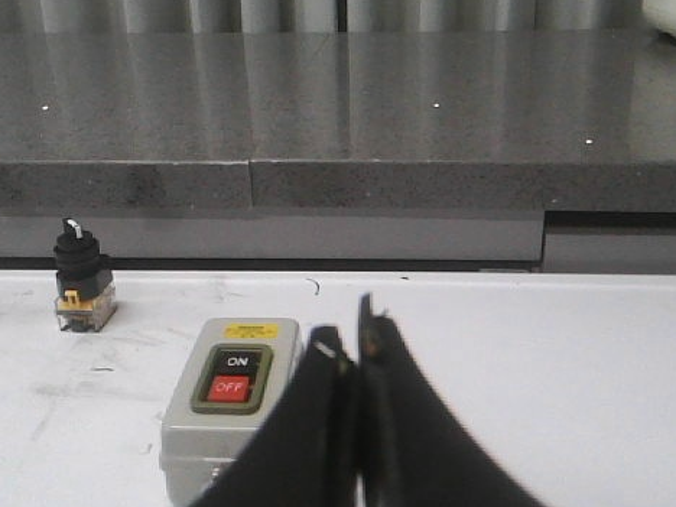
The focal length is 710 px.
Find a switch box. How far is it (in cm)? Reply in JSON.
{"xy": [231, 410], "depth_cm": 33.1}
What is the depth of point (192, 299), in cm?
52.7
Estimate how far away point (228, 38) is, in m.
1.064
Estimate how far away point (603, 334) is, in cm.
47.3
